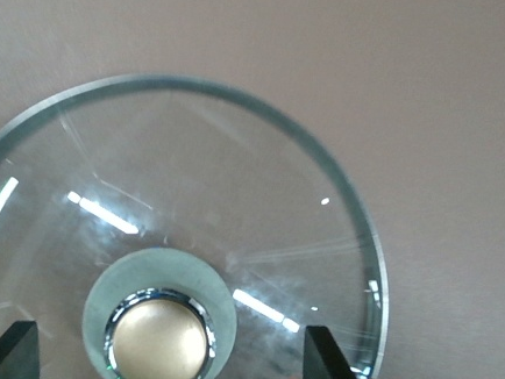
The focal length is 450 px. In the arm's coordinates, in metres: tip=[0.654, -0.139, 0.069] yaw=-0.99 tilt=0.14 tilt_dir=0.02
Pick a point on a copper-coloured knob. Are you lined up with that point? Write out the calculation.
Copper-coloured knob: at (159, 344)
Spot straight below the gripper: (171, 334)
Error right in the picture: about -0.006 m
Error up in the picture: about -0.005 m
Picture right, in the arm's axes = (cos(yaw), sin(yaw)) = (cos(-0.99), sin(-0.99)) = (0.549, -0.836)
Picture up, in the arm's axes = (-sin(yaw), cos(yaw)) = (0.836, 0.549)
Move = error right * picture right + error up * picture up = -0.006 * (0.549, -0.836) + (-0.005) * (0.836, 0.549) = (-0.007, 0.002) m
Target = tip + move = (0.654, -0.139) + (-0.007, 0.002) = (0.647, -0.137) m
Length of the move = sqrt((-0.007)^2 + 0.002^2) = 0.007 m
Lined up (within 0.02 m)? 0.007 < 0.02, so yes
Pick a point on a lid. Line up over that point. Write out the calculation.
Lid: at (162, 174)
Spot straight below the gripper: (171, 334)
Error right in the picture: about -0.004 m
Error up in the picture: about 0.067 m
Picture right, in the arm's axes = (cos(yaw), sin(yaw)) = (cos(-0.99), sin(-0.99)) = (0.549, -0.836)
Picture up, in the arm's axes = (-sin(yaw), cos(yaw)) = (0.836, 0.549)
Move = error right * picture right + error up * picture up = -0.004 * (0.549, -0.836) + 0.067 * (0.836, 0.549) = (0.054, 0.040) m
Target = tip + move = (0.654, -0.139) + (0.054, 0.040) = (0.708, -0.099) m
Length of the move = sqrt(0.054^2 + 0.040^2) = 0.067 m
Already lined up (within 0.02 m)? 0.067 >= 0.02, so no
